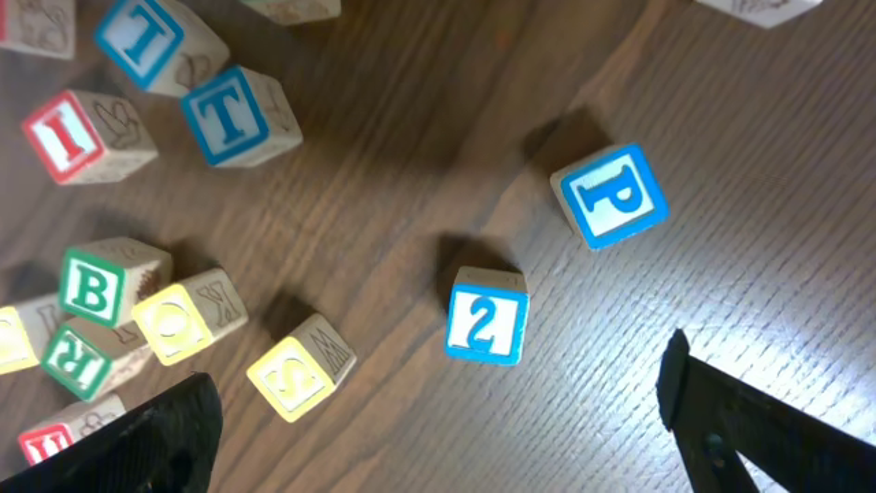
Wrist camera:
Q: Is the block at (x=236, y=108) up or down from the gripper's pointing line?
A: up
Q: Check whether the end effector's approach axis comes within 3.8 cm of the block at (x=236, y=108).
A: Nope.
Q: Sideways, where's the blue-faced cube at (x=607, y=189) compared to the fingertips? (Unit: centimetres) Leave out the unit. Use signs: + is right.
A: +6.1
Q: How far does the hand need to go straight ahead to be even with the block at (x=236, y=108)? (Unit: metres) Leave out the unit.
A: 0.105
